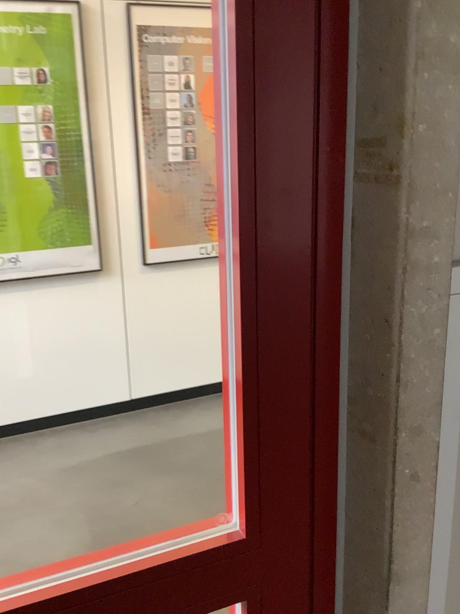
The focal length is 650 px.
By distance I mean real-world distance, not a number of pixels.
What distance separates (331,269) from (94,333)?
289 cm

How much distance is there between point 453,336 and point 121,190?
2.76m

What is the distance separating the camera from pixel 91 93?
315 centimetres

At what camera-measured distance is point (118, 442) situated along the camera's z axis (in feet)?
11.1

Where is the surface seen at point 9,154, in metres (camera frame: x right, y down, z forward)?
(-1.05, -0.73, 3.07)

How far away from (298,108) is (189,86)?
2838mm

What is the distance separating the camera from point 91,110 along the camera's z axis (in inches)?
125

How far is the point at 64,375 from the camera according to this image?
3496 millimetres

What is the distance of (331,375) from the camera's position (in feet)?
2.60

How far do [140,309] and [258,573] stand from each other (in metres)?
2.82

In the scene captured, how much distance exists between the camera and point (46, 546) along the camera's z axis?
2.53 metres

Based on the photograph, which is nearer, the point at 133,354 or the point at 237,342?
the point at 237,342

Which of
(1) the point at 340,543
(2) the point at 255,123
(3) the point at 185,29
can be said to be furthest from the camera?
(3) the point at 185,29

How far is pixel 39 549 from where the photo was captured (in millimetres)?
2512

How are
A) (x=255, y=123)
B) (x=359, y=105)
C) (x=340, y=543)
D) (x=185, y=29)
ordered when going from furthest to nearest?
(x=185, y=29) → (x=340, y=543) → (x=359, y=105) → (x=255, y=123)

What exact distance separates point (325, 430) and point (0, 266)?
106 inches

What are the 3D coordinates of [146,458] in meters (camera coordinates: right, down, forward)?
(-0.42, 0.75, 3.22)

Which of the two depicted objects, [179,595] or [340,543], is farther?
[340,543]

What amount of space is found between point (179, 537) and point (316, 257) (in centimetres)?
38

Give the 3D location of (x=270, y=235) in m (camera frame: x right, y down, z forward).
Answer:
(0.04, -0.08, 0.71)

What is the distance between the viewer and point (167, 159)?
11.2ft

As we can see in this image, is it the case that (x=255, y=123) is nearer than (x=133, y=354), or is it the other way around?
(x=255, y=123)

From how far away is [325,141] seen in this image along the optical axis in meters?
0.71
